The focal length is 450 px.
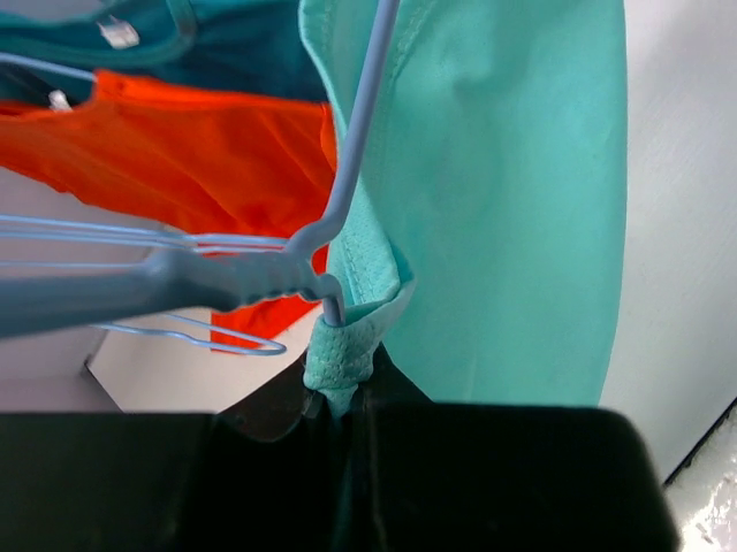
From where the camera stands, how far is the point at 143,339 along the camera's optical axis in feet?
2.36

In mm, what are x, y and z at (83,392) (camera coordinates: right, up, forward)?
(-478, -187, 760)

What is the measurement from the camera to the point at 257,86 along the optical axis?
0.40m

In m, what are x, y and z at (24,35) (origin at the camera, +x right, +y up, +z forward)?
(-0.278, 0.203, 0.365)

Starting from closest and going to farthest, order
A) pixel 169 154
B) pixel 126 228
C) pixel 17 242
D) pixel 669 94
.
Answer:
1. pixel 169 154
2. pixel 669 94
3. pixel 17 242
4. pixel 126 228

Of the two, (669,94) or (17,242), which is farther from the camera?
(17,242)

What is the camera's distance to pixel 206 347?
2.150ft

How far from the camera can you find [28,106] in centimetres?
41.6

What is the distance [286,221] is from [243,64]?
7.62 inches

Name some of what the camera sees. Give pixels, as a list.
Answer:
- hanger [363, 127]

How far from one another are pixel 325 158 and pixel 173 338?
1.551 ft

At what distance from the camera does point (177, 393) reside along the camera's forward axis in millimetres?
675

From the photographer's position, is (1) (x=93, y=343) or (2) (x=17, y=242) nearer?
(2) (x=17, y=242)

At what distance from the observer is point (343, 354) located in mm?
100

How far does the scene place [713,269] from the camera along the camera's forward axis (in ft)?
1.32

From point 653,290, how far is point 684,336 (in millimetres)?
49

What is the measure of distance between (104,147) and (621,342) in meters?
0.50

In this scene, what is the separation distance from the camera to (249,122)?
298mm
